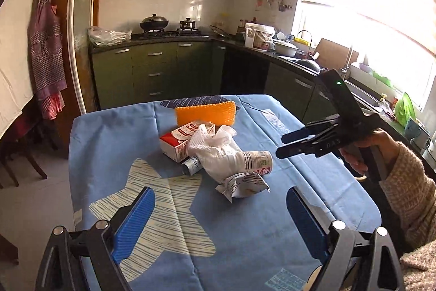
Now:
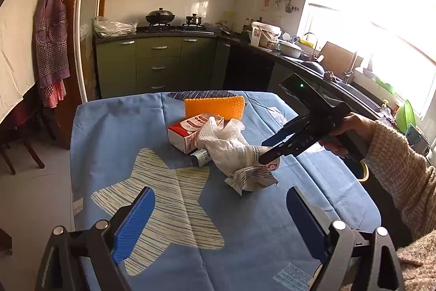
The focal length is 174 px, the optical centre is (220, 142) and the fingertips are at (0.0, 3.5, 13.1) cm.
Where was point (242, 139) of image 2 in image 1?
[234, 145]
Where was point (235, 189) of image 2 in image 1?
[226, 197]
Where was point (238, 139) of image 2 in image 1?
[230, 144]
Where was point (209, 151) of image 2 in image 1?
[200, 159]
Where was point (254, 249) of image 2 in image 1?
[246, 256]
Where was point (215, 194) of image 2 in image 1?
[207, 202]
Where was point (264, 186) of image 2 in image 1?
[256, 193]
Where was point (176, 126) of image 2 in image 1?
[167, 135]
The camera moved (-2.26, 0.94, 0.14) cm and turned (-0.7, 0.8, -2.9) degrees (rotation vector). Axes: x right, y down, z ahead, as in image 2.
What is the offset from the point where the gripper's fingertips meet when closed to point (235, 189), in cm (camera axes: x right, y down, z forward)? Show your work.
Match in image 1: (226, 197)
Lens distortion: small
Without the rotation = (226, 197) rotated by (0.7, -0.8, 2.9) degrees = (221, 195)
Shift in x = 221 - 235 = -14 px
Pixels from centre = 221 - 220 = 1 px
Depth = (focal length * move right - pixels from centre * move ahead) / shift = (174 * (-2.26) - 1 * 0.14) / (-14) = (-393.24 - 0.14) / (-14) = -393.38 / (-14) = 28.1 cm
Right of the camera ≈ 2.6 cm
Down from the camera ≈ 7.9 cm
From the fingertips = (right, down, depth) - fingertips = (2.6, 7.9, 28.1) - (0.0, 3.5, 13.1) = (2.6, 4.4, 15.0) cm
Between the fingers? no
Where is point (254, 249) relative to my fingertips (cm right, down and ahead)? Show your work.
Match in image 1: (246, 256)
Lens distortion: too large to triangulate
Estimated depth ≈ 20.9 cm
Right of the camera ≈ 4.9 cm
Down from the camera ≈ 15.2 cm
From the fingertips = (right, down, depth) - fingertips = (4.9, 15.2, 20.9) - (0.0, 3.5, 13.1) = (4.9, 11.7, 7.8) cm
Between the fingers? no
